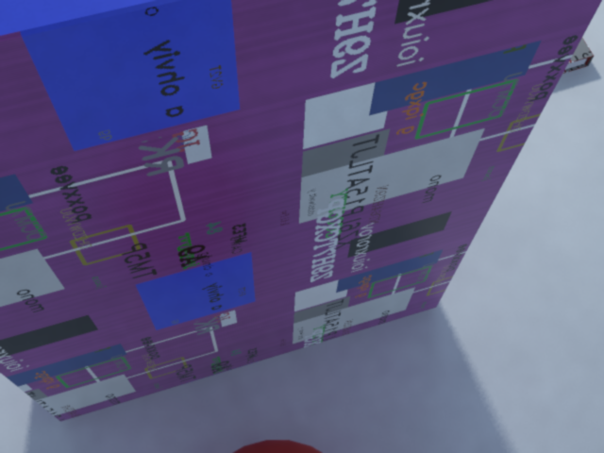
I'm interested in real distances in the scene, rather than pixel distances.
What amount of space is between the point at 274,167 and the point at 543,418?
25.5 cm

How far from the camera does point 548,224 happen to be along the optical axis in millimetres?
469

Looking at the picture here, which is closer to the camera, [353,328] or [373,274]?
[373,274]

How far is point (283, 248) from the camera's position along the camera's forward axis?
30.0 centimetres

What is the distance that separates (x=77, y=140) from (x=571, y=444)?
32.3 centimetres

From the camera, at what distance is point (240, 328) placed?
1.211ft

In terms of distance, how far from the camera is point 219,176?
23.6 centimetres

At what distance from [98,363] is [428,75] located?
207mm

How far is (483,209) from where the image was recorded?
1.085ft

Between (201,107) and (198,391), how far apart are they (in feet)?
0.82

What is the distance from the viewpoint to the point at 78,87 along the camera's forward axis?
180 millimetres

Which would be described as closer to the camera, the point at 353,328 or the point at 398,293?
the point at 398,293

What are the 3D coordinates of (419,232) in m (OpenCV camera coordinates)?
(0.049, 0.003, 0.331)

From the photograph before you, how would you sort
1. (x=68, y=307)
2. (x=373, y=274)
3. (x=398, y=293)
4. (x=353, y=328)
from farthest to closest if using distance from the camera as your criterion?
(x=353, y=328)
(x=398, y=293)
(x=373, y=274)
(x=68, y=307)

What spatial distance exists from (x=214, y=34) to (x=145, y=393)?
0.28 metres

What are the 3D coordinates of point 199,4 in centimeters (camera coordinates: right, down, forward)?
(-2.2, -4.7, 16.8)

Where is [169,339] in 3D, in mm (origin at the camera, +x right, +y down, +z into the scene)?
(-59, 50, 351)

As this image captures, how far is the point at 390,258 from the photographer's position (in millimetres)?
347

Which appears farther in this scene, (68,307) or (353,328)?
(353,328)

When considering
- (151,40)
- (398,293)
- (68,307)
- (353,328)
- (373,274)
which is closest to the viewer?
(151,40)

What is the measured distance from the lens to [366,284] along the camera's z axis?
36.9cm

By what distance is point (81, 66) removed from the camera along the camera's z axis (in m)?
0.17

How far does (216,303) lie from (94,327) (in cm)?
5.0
